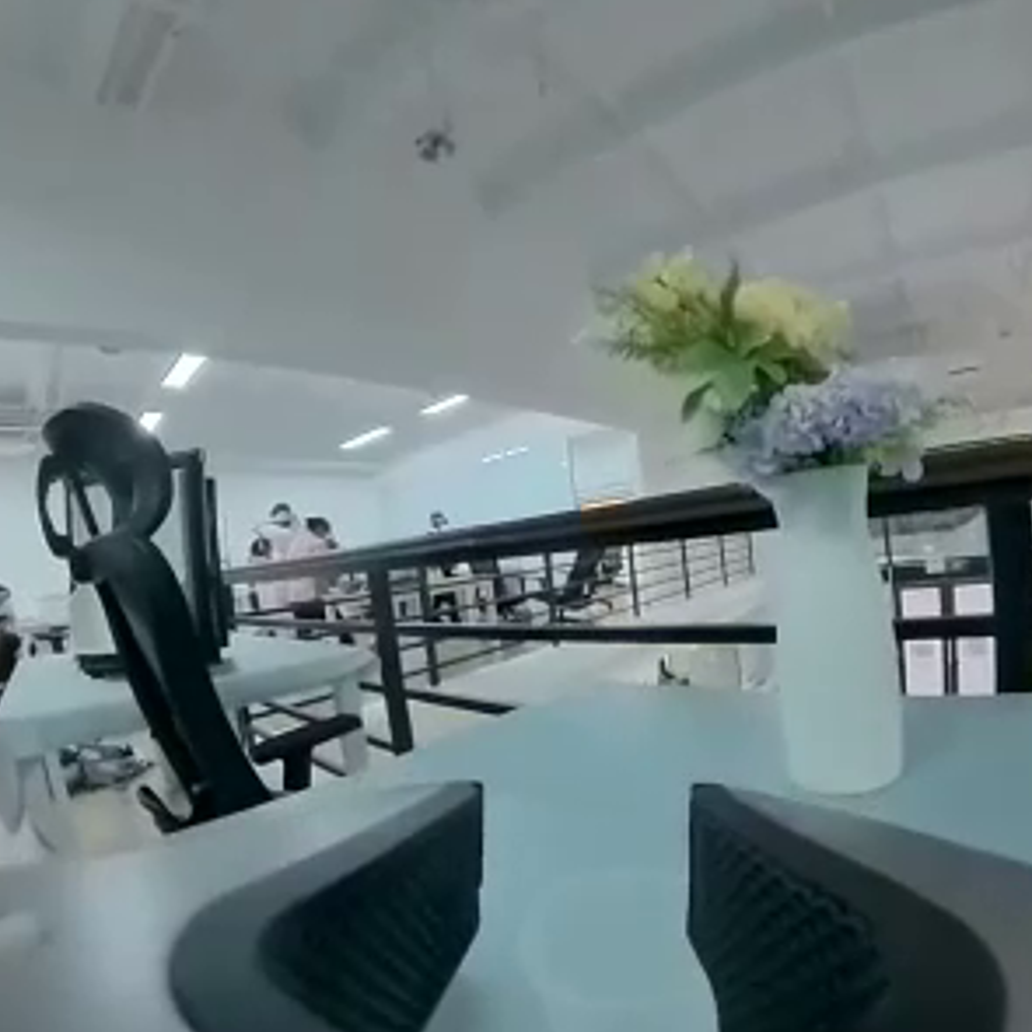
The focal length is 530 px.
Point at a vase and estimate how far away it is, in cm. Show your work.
Pixel: (834, 599)
Endpoints: (777, 635), (889, 625)
Span in pixels = √((889 - 777)² + (635 - 625)²) = 112 px
Physical span ≈ 8.3 cm
Depth = focal length · physical span / span in pixels = 530 · 8.3 / 112 = 39.3 cm
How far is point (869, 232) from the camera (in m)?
3.88
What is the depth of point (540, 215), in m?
3.82
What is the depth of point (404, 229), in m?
3.14
